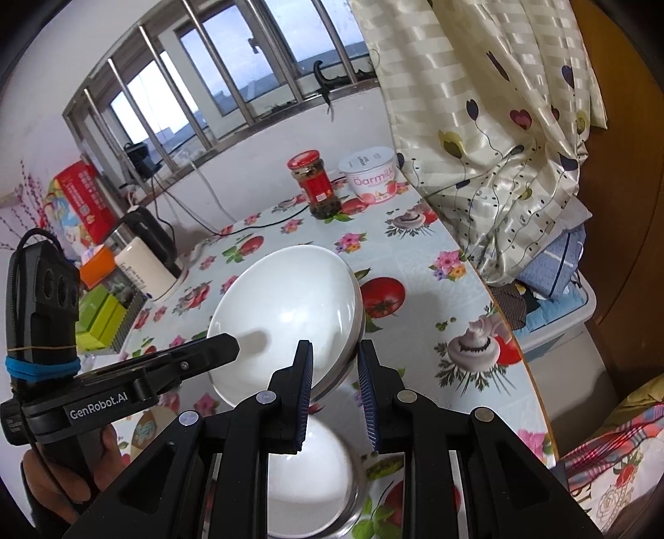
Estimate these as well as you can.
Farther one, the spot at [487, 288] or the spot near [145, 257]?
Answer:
the spot near [145, 257]
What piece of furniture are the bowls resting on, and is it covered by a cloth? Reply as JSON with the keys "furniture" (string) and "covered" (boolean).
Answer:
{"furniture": "table", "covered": true}
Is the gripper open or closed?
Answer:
The gripper is open, with a gap between its two jaws.
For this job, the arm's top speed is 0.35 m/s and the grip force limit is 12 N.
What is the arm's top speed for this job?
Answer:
0.35 m/s
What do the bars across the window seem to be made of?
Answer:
Metal
